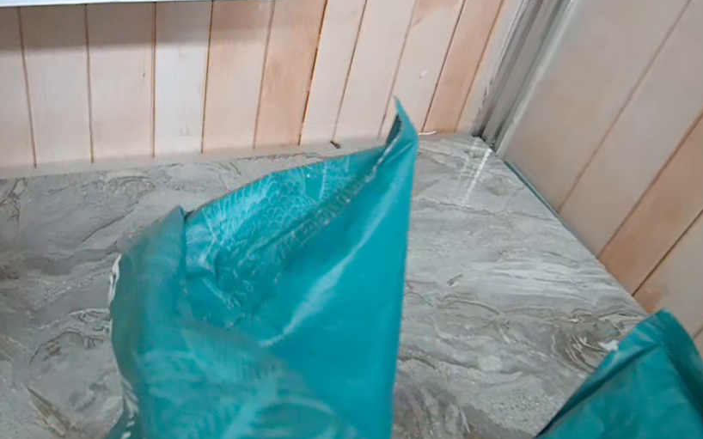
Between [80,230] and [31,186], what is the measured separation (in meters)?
0.086

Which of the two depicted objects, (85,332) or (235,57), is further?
(235,57)

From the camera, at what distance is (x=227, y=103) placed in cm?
67.2

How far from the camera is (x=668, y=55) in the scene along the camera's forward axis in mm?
697

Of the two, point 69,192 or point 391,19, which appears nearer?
point 69,192

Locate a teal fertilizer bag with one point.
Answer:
[273,425]

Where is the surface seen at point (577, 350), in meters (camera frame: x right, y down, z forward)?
(0.198, 0.111, 0.630)

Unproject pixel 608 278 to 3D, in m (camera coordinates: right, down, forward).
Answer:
(0.254, 0.054, 0.713)

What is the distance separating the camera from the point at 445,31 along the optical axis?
761 millimetres

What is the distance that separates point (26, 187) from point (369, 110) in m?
0.444

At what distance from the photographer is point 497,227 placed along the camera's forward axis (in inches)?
28.64

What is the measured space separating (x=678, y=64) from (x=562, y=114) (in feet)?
0.450

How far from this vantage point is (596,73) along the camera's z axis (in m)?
0.761

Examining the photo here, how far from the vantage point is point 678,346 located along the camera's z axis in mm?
292

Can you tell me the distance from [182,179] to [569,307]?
1.358 feet

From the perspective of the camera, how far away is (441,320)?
23.78 inches

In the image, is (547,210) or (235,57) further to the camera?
(547,210)

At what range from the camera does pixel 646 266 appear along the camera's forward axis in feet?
2.478
